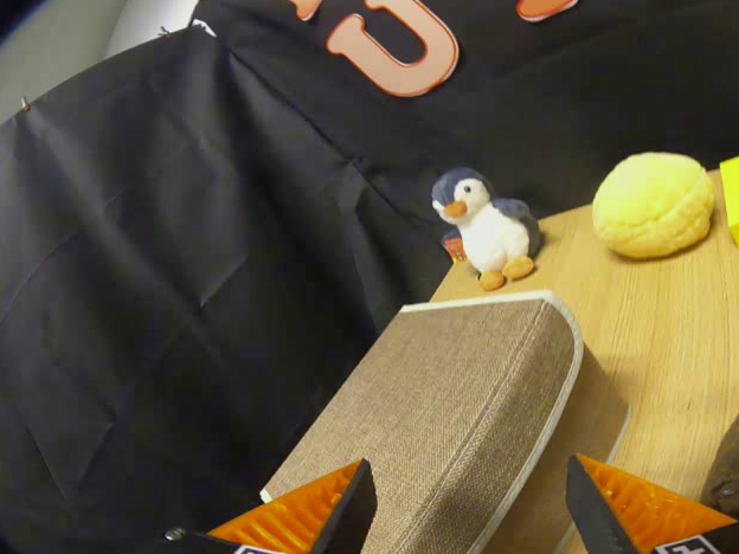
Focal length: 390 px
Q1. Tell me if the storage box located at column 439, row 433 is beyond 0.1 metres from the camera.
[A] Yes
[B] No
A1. [A]

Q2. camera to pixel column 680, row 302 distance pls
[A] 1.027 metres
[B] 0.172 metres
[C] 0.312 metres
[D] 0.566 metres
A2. [C]

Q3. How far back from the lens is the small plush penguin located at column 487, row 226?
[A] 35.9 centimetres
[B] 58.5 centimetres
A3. [B]

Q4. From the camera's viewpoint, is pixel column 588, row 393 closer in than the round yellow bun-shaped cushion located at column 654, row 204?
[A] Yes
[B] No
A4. [A]

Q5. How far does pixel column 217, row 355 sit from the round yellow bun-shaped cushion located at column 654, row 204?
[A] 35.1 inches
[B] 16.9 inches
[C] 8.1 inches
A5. [A]

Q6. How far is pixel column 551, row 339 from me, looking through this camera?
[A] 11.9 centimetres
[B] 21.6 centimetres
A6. [B]

